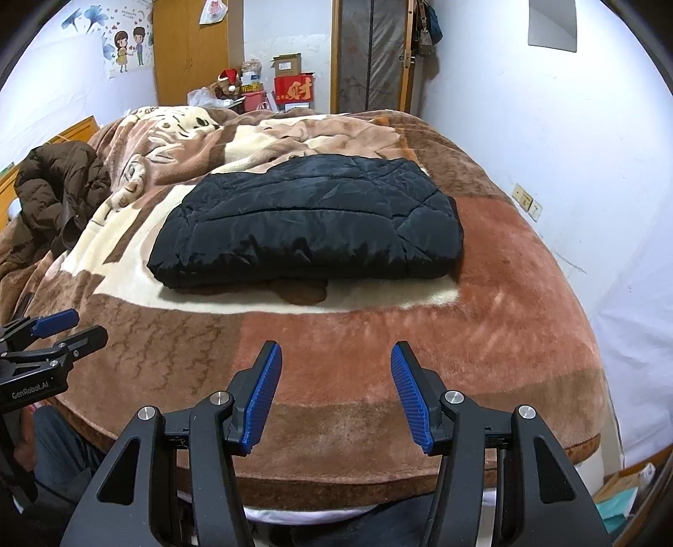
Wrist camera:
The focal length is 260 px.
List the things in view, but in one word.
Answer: Bedroom
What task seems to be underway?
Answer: Folding a jacket
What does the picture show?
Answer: A folded black padded jacket lies on a brown and cream blanket over a bed, with black and blue grippers in front of it and white walls, cupboards and boxes behind.
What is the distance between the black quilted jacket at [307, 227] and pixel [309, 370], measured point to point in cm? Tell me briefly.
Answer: Straight-line distance, the black quilted jacket at [307, 227] to pixel [309, 370]: 17.8cm.
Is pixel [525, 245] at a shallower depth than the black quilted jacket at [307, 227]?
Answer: No
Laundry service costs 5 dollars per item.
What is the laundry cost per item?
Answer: 5 dollars
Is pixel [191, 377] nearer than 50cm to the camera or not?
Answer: Yes
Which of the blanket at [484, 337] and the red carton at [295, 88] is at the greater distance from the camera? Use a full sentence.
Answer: Of the pair the blanket at [484, 337] and the red carton at [295, 88], the one farther out is the red carton.
